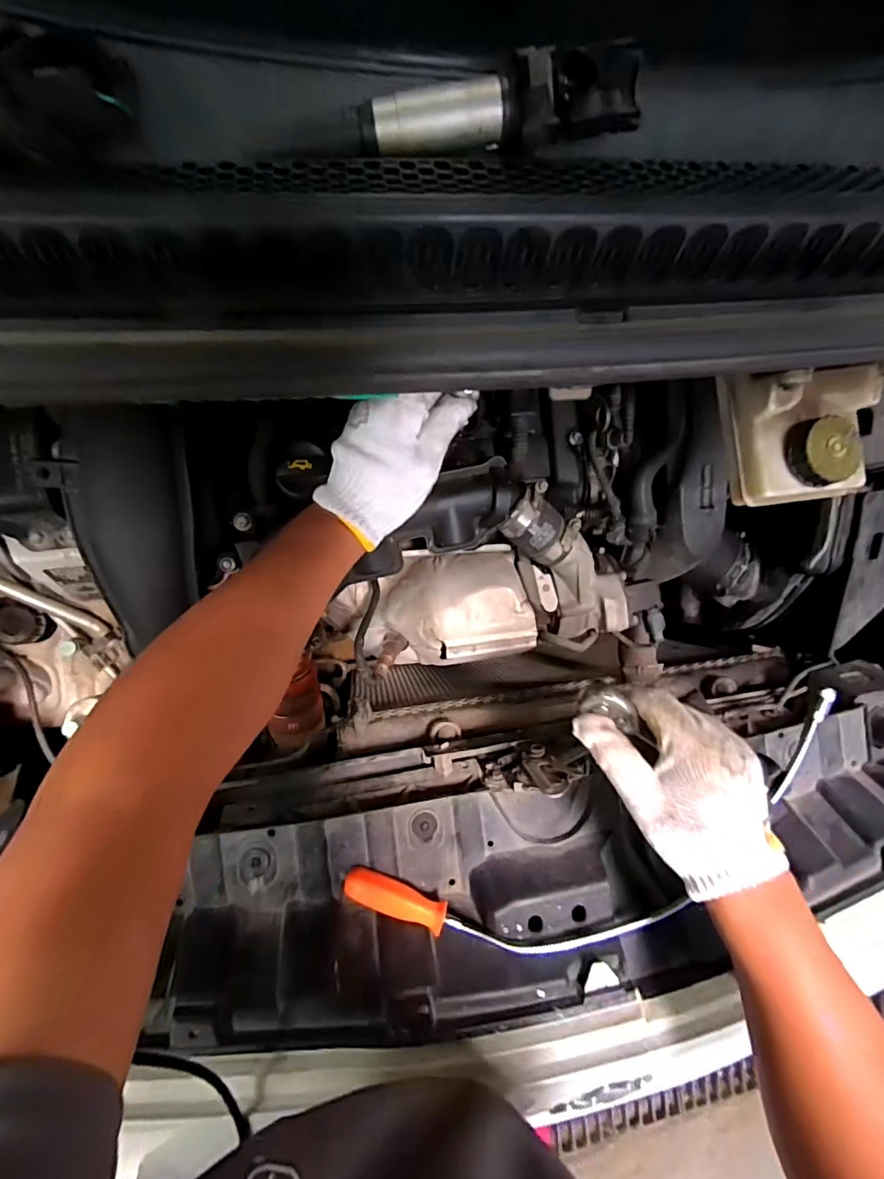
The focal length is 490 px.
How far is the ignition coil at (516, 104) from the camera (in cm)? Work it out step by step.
Edge pixels: (361, 108), (636, 92)
True size ≈ 13.0 cm
Size in pixels = √((636 - 361)² + (108 - 92)²) = 275 px
Distance from the camera = focal length · true size / size in pixels = 490 · 13.0 / 275 = 23.2 cm
